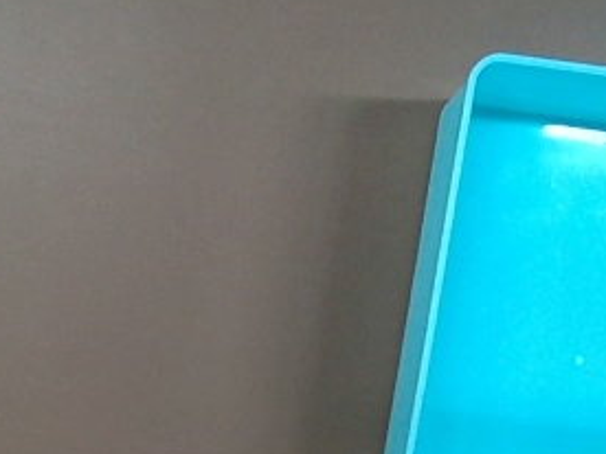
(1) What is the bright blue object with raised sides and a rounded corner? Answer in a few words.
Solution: A plastic bin or tray
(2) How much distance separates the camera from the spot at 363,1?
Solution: approx. 21.2 in
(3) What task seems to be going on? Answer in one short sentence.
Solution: The task isn't clear, as only part of an empty-looking container on a plain surface is in view.
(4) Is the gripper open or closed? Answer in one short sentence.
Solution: No gripper fingers are visible, so it can't be told whether it is open or closed.
